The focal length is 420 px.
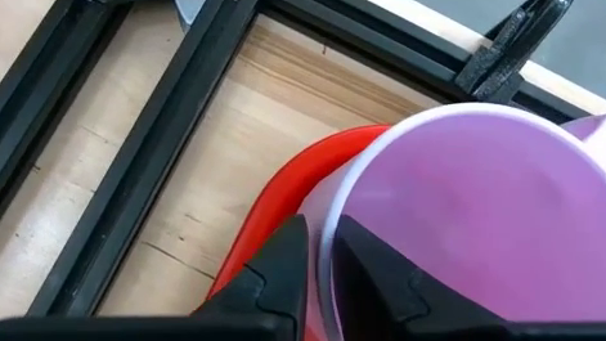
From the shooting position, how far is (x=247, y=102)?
200 millimetres

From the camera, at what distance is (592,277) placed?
0.12 metres

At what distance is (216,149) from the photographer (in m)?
0.19

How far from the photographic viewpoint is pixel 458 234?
6.12 inches

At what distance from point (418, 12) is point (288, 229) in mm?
172

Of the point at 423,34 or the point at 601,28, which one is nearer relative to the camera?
the point at 423,34

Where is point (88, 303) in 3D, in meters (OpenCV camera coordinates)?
(-0.083, 0.051, 0.158)

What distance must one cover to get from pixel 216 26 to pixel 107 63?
0.05 m

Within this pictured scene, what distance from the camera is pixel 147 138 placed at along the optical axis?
17.7cm

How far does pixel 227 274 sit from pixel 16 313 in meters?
0.09

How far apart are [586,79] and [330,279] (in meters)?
1.48

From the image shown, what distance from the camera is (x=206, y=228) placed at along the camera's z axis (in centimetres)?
18.6

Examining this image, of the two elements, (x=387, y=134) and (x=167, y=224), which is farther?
(x=167, y=224)

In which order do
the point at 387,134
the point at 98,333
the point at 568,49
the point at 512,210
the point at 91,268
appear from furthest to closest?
the point at 568,49, the point at 91,268, the point at 512,210, the point at 387,134, the point at 98,333

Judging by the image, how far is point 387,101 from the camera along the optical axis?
212 mm

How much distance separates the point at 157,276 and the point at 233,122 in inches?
3.03

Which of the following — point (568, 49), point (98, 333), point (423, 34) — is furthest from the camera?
point (568, 49)

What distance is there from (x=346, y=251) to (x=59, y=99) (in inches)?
6.07

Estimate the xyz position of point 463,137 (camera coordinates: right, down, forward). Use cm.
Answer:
(4.6, -1.0, 12.2)

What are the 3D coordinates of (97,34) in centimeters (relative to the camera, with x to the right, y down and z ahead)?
(-9.2, -6.1, 18.1)

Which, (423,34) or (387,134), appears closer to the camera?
(387,134)

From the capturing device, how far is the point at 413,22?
217 mm

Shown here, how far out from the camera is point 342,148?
0.602 ft
